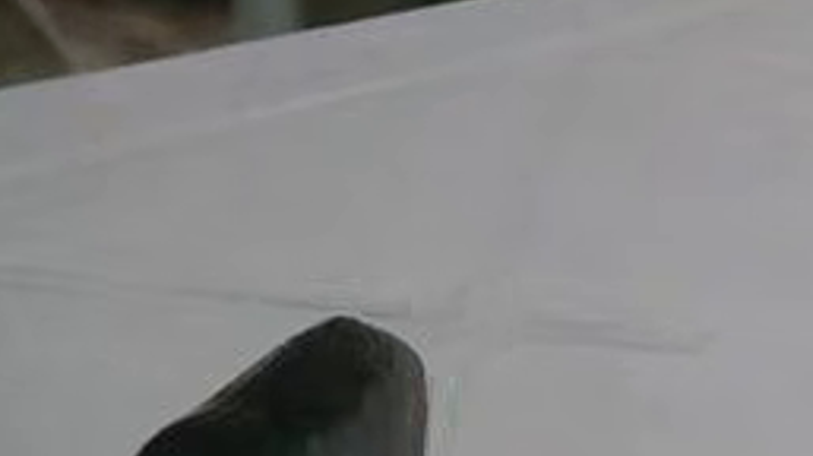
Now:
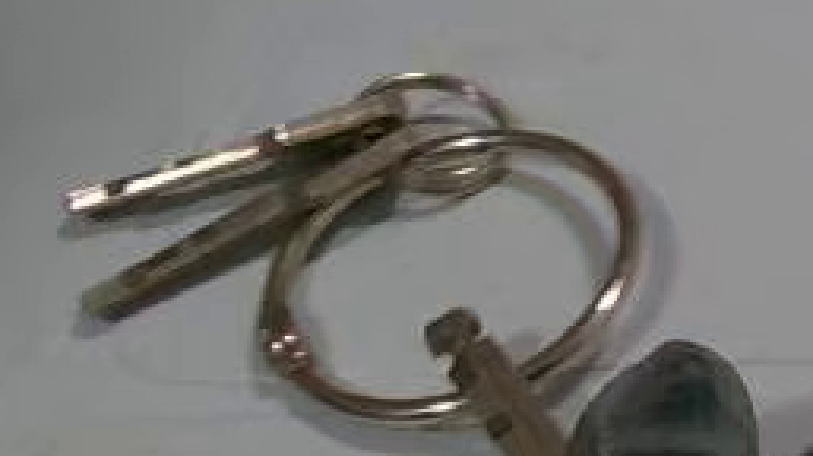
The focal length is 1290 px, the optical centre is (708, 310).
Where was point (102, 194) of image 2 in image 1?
out of view
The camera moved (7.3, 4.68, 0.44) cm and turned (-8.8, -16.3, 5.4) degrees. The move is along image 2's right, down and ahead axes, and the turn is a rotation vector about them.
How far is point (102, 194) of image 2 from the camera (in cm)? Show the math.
Match in image 1: out of view, so can't triangulate
Depth by eye ≈ 14.7 cm
